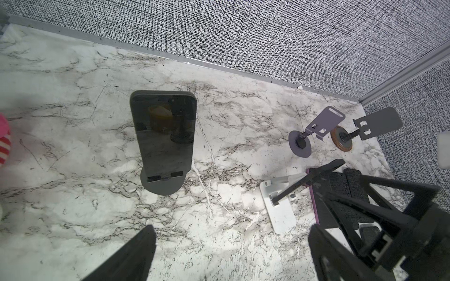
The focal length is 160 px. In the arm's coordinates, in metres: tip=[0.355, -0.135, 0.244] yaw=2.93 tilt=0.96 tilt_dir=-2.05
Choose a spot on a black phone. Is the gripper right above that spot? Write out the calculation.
Black phone: pixel (163, 110)
Spot straight below the gripper: (185, 228)
Gap right in the image ≈ -0.058 m
Gap up in the image ≈ 0.117 m
Image right, in the arm's axes = (cos(yaw), sin(yaw)) = (cos(2.93), sin(2.93)) = (-0.978, 0.210)
Image up, in the arm's axes = (-sin(yaw), cos(yaw)) = (-0.210, -0.978)
Move = gap right · image right + gap up · image up = -0.058 · (-0.978, 0.210) + 0.117 · (-0.210, -0.978) = (0.032, -0.127) m
Goal = tip + move = (0.355, -0.135) + (0.032, -0.127) = (0.387, -0.262) m
Length of the move = √(0.032² + (-0.127)²) = 0.131 m
Lined up (within 0.02 m)? 0.131 ≥ 0.02, so no
